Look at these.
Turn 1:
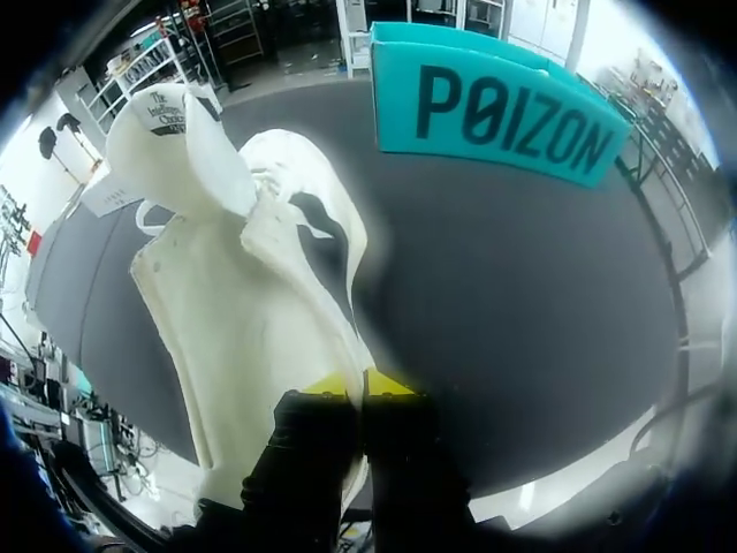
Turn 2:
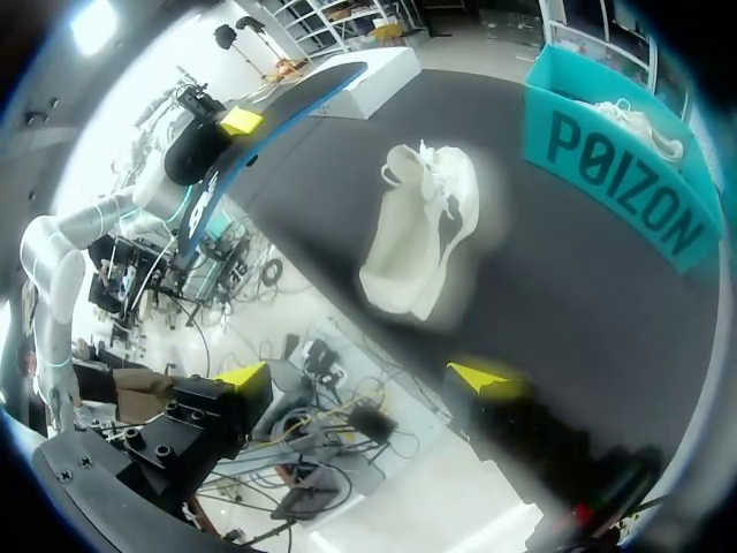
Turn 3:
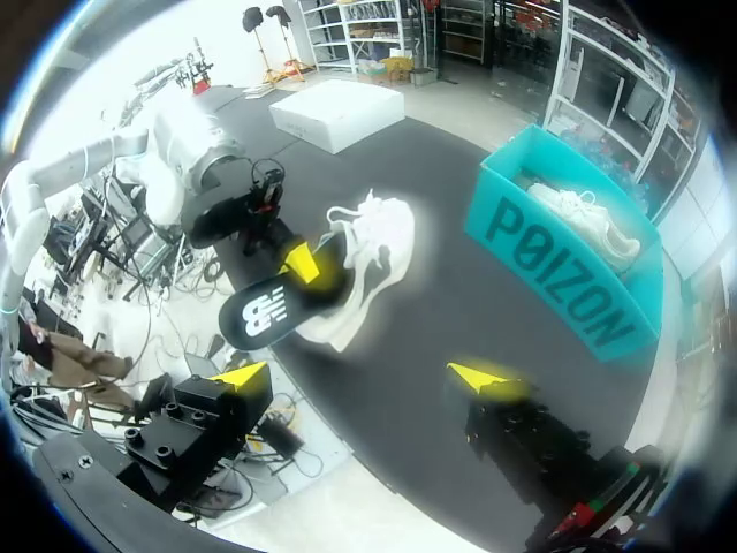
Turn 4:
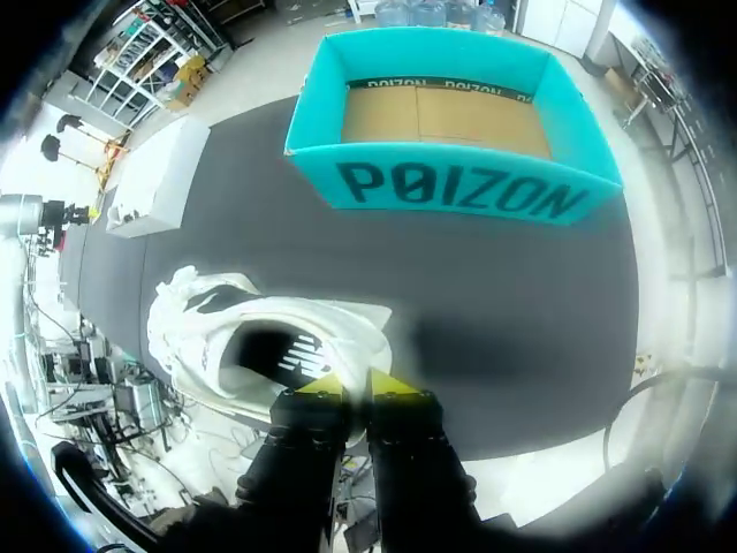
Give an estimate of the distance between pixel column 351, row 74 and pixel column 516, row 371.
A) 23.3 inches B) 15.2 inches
A) 23.3 inches
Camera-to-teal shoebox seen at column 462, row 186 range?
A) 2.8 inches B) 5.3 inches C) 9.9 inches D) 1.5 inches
C) 9.9 inches
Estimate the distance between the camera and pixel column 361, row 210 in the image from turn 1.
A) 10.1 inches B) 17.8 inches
A) 10.1 inches
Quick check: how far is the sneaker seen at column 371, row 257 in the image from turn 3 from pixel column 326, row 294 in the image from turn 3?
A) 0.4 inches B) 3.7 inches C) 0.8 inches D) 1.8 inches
B) 3.7 inches
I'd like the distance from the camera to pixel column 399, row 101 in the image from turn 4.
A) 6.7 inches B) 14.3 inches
B) 14.3 inches
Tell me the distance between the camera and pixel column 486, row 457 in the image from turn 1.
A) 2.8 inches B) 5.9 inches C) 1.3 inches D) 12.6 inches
B) 5.9 inches
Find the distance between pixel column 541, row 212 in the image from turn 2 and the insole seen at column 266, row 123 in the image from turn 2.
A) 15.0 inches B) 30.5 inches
A) 15.0 inches
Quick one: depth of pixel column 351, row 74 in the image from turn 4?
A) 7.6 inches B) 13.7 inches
B) 13.7 inches
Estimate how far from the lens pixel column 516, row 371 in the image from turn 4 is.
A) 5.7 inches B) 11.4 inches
B) 11.4 inches
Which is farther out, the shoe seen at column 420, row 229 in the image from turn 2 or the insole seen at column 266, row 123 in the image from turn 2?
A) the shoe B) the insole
A) the shoe
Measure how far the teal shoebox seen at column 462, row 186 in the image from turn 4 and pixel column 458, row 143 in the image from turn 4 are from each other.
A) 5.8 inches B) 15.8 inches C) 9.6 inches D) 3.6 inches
A) 5.8 inches
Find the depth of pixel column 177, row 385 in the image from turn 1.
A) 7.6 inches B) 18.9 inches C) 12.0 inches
A) 7.6 inches
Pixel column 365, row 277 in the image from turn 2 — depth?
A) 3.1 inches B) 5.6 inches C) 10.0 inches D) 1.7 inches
C) 10.0 inches
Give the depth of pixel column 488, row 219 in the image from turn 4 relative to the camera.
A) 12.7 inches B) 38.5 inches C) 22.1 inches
A) 12.7 inches
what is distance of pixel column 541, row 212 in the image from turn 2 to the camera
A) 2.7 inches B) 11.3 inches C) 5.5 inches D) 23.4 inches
B) 11.3 inches
